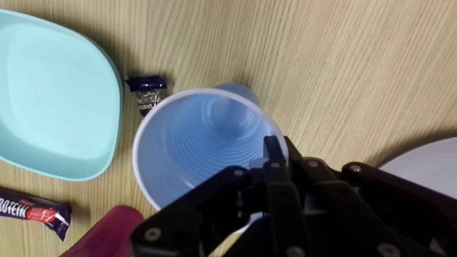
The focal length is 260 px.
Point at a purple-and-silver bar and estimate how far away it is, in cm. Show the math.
Position in the image: (147, 93)
Opposite edges: (135, 97), (166, 83)
Apparent span = sqrt((166 - 135)**2 + (97 - 83)**2) = 34 px
Actual span ~ 3.9 cm
Depth = focal length * actual span / apparent span = 260 * 3.9 / 34 = 29.8 cm
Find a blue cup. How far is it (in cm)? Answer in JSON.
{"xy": [200, 131], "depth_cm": 24.1}
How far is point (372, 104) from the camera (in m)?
0.279
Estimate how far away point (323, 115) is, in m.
0.290
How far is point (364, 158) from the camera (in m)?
0.304
